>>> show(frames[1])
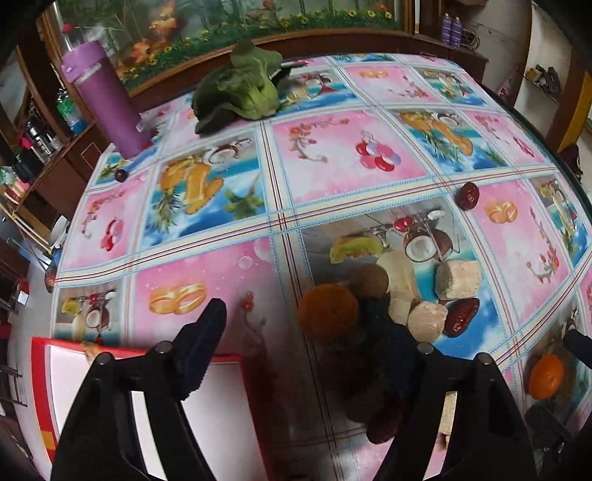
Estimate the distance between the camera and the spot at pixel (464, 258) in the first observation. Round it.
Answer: 5 inches.
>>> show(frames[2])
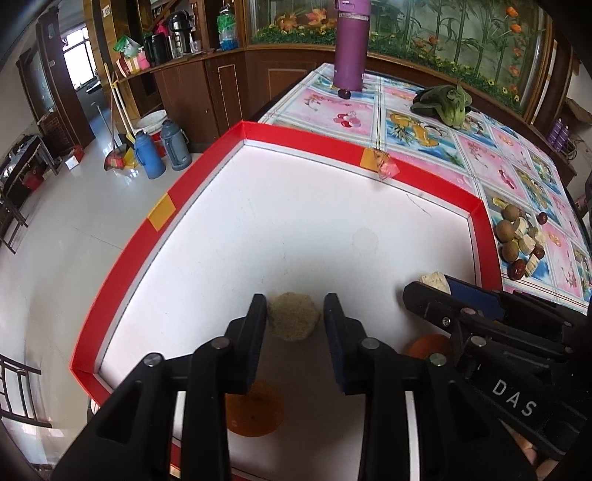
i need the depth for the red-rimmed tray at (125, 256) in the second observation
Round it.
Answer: 5 inches.
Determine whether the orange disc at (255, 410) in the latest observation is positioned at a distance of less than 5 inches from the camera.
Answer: Yes.
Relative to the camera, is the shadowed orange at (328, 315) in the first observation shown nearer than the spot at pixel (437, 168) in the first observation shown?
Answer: Yes.
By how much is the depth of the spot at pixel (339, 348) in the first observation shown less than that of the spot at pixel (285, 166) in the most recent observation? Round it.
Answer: 3 inches.
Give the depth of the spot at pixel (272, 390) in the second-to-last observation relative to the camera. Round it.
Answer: 4 inches.
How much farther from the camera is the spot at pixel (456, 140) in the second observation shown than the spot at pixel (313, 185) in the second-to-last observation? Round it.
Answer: 4 inches.
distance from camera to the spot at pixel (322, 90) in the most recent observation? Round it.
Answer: 14 inches.
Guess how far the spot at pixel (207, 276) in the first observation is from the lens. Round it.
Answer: 6 inches.
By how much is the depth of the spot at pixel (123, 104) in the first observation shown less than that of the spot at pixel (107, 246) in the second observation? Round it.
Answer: 34 inches.
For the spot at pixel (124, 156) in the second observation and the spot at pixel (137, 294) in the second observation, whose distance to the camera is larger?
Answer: The spot at pixel (124, 156) in the second observation.
